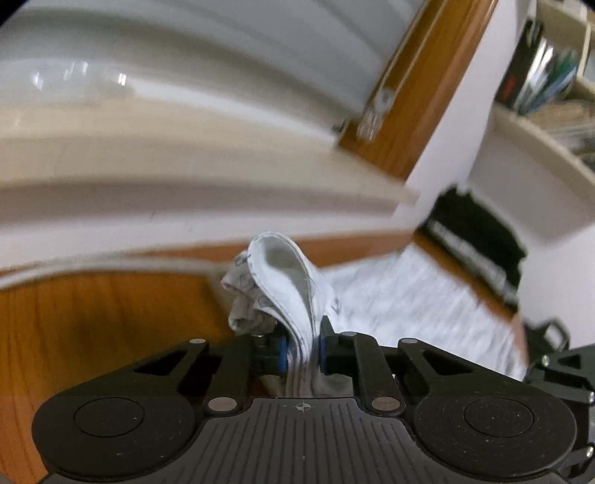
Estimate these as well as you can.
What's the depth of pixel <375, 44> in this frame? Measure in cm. Close to 35.9 cm.
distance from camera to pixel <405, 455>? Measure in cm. Somewhere near 4.2 cm.
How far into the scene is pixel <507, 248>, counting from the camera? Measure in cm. It's roughly 65.6 cm from the lens.
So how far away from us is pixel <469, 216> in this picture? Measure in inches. About 27.8 in.
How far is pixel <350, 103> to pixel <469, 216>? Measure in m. It comes to 0.514 m.
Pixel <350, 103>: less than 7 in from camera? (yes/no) No.
